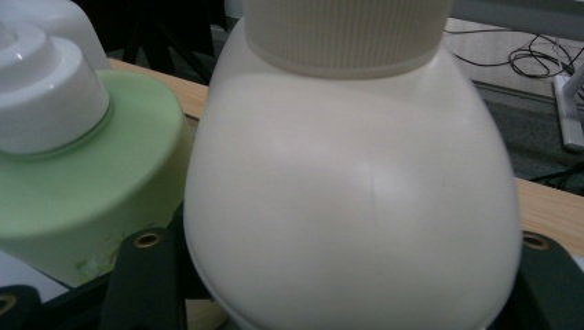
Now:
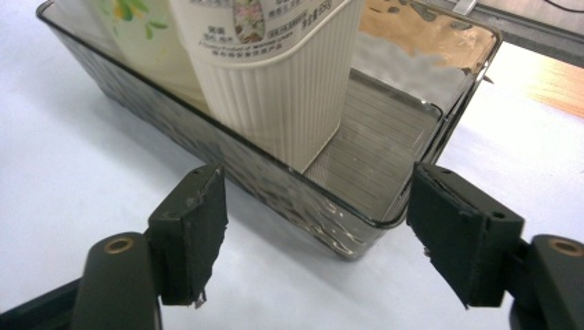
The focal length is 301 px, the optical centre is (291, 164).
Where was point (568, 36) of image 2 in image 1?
[485, 87]
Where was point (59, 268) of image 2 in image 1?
out of view
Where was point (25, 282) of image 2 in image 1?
out of view
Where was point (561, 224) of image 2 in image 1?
out of view
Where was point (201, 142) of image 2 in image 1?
out of view
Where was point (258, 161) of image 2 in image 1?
out of view
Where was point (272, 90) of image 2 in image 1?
out of view
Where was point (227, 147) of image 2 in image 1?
out of view
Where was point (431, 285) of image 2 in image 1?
out of view
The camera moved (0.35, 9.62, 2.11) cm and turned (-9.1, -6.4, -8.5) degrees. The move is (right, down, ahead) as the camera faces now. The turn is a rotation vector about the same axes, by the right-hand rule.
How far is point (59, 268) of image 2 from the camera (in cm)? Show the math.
In image 1: out of view, so can't triangulate
Depth by eye ≈ 19.0 cm
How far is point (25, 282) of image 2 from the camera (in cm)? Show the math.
In image 1: out of view, so can't triangulate
Depth by eye ≈ 18.7 cm
